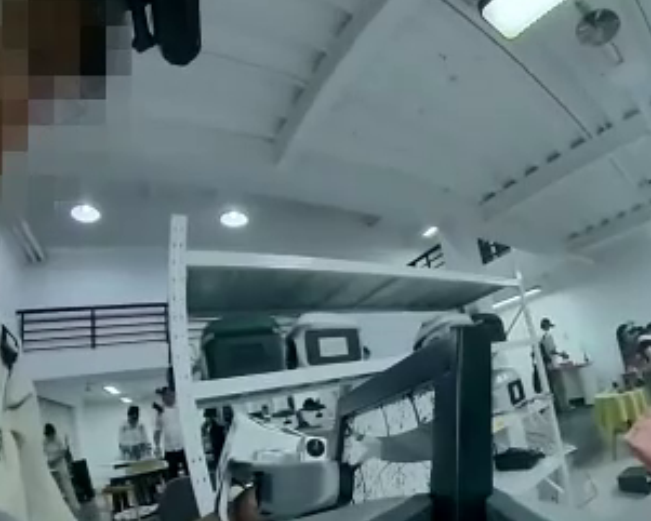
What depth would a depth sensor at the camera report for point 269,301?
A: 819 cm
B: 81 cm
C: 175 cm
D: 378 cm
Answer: C
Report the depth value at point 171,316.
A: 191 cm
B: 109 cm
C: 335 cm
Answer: B
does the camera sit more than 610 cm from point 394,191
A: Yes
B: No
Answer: B
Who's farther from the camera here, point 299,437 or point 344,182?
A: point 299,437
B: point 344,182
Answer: B
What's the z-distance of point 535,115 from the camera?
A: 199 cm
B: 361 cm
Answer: A
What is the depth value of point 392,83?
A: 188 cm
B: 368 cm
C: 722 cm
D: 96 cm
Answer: A
